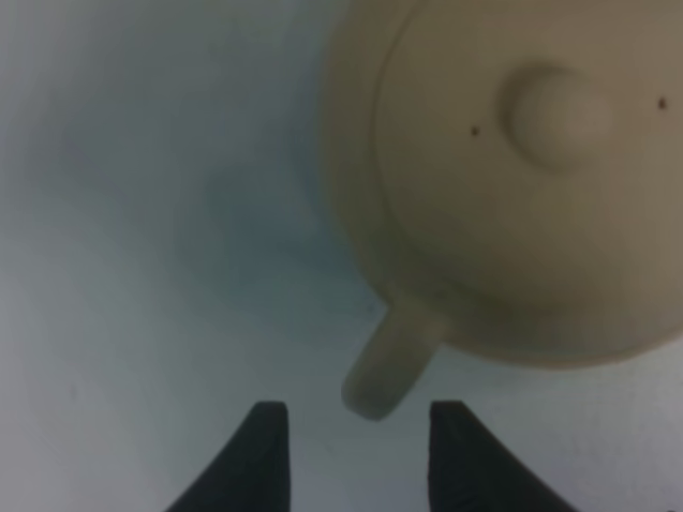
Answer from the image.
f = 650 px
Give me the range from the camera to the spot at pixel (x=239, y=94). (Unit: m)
0.18
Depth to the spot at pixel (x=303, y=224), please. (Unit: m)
0.19
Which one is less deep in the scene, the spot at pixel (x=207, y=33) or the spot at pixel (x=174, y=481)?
spot at pixel (x=207, y=33)
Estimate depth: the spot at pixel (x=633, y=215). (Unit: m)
0.16
